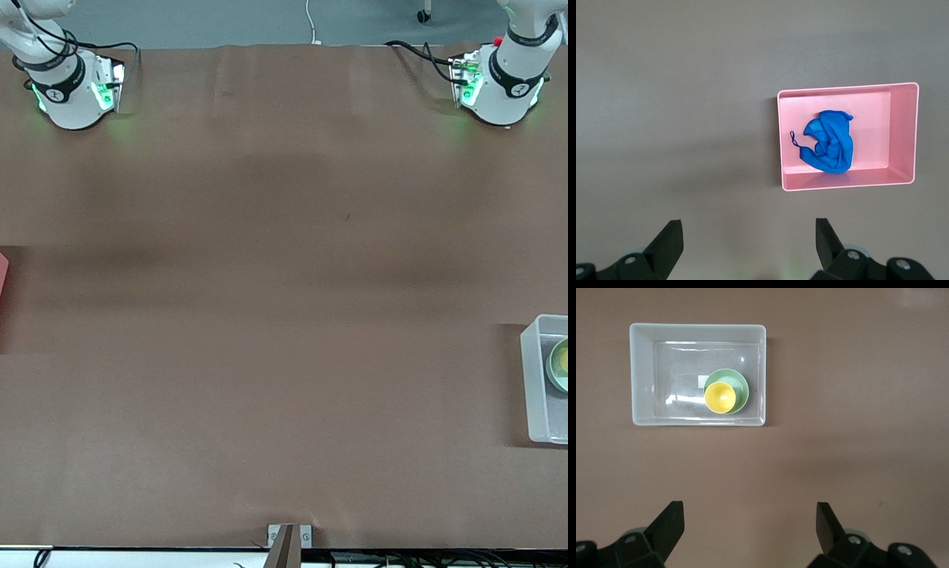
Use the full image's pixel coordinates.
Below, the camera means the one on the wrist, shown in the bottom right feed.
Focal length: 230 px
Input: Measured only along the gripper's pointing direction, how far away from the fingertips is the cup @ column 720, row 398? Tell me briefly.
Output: Roughly 0.422 m ahead of the tips.
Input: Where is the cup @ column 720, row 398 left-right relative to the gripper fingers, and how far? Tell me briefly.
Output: Close to 0.103 m to the left.
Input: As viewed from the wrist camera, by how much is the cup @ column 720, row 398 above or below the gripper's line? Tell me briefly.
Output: Target offset 0.107 m up.
